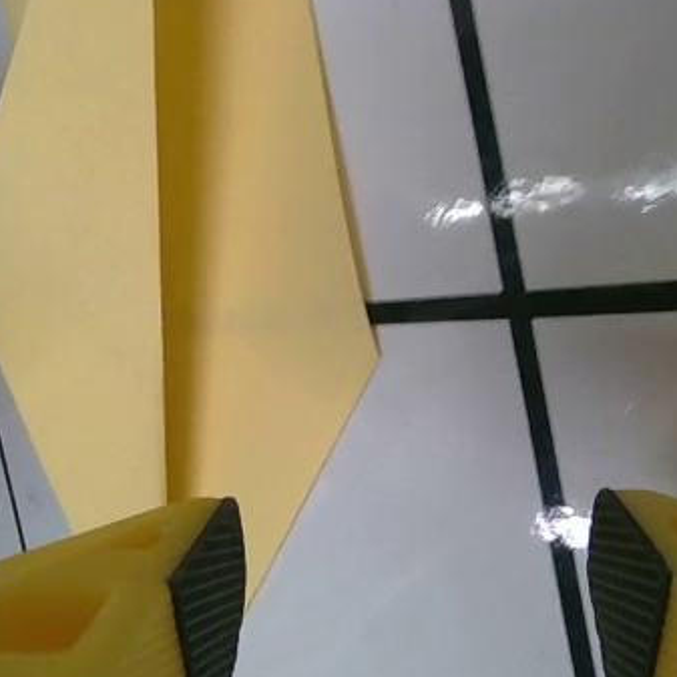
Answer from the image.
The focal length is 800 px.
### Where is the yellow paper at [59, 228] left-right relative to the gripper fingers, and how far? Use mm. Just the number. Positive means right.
-67

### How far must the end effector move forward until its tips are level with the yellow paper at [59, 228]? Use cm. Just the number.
6.7

